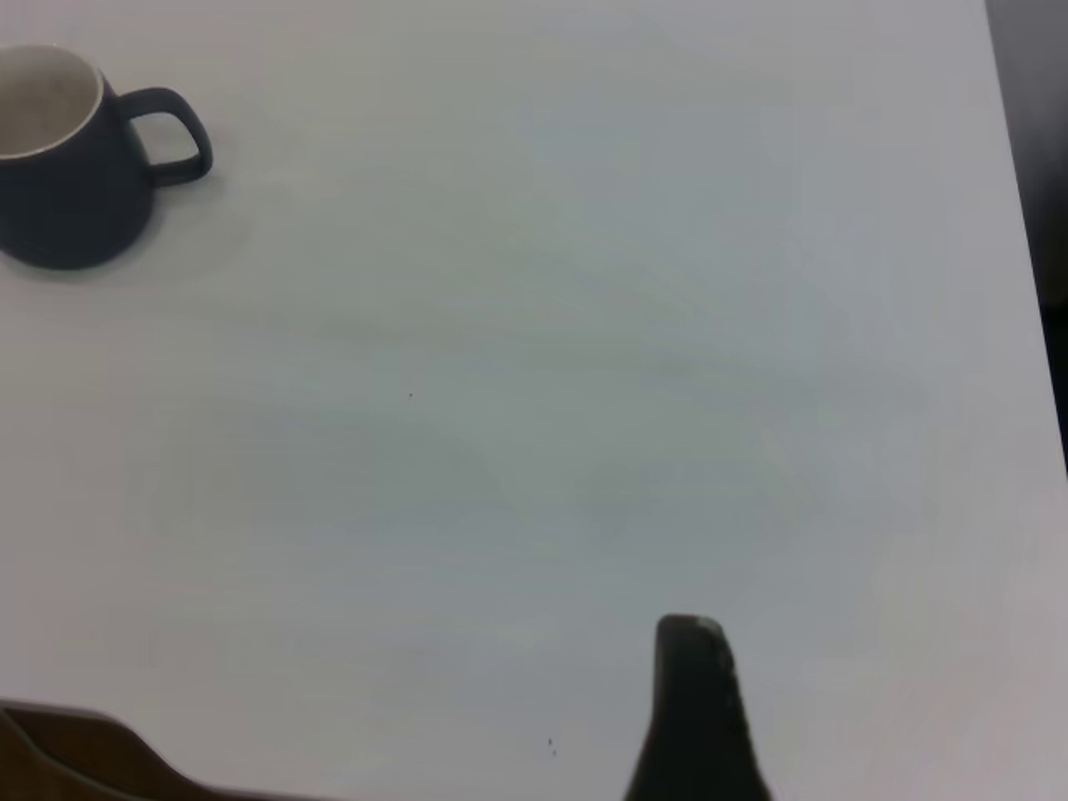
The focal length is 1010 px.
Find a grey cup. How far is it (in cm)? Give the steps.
Location: (59, 186)
Edge pixels: (106, 79), (106, 261)
Size in the image = 261 - 79 = 182 px
Actual size ≈ 9.8 cm
Distance from the camera = focal length · actual size / size in the image = 1010 · 9.8 / 182 = 54.4 cm
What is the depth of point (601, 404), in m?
0.53
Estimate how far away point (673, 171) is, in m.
0.61
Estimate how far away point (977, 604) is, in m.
0.49
